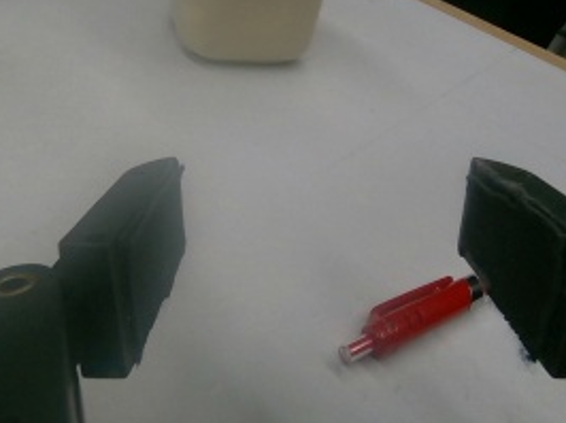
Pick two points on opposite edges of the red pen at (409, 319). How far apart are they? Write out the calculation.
Physical size ≈ 1.4 cm
Edge pixels: (397, 297), (418, 334)
Size in the image = √((418 - 397)² + (334 - 297)²) = 43 px
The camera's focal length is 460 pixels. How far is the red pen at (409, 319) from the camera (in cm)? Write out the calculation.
Depth = focal length · physical size / size in the image = 460 · 1.4 / 43 = 15.0 cm
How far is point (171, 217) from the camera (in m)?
0.092
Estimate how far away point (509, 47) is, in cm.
40.0
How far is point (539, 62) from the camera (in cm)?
38.9
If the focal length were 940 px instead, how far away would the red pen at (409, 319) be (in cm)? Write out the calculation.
Depth = focal length · physical size / size in the image = 940 · 1.4 / 43 = 30.6 cm
